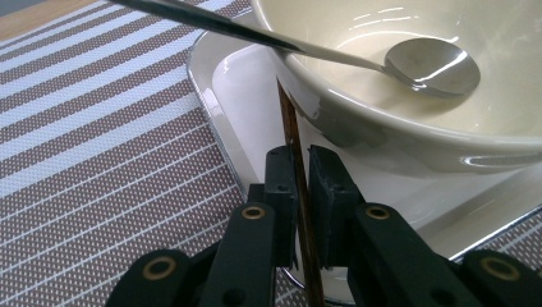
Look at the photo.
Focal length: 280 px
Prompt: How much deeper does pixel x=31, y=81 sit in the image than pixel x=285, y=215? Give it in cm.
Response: 9.8 cm

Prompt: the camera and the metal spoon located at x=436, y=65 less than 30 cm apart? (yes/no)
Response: Yes

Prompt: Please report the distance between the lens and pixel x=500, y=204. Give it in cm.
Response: 11.3 cm

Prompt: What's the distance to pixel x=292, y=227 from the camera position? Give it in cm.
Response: 7.2 cm

